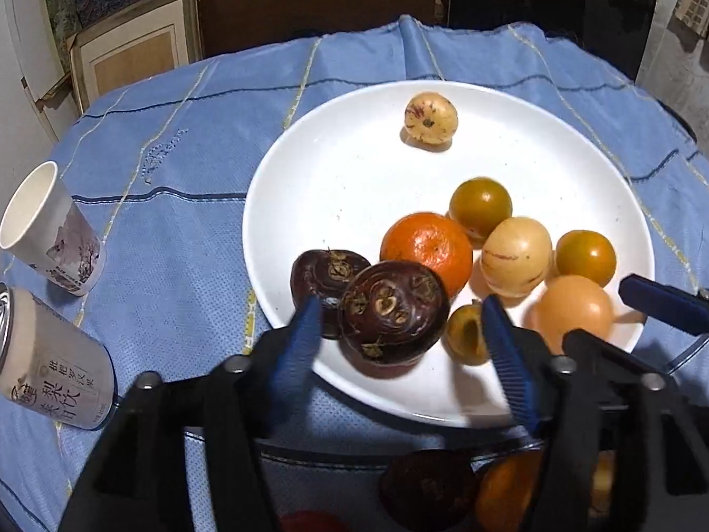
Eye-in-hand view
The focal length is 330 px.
I want a half-size crop that includes the part of the blue cloth seen at (183,148). Which half do I discard, right or left?
right

Would the cream striped fruit seen at (516,256) sit on the right once the photo is rotated through 180 degrees?
no

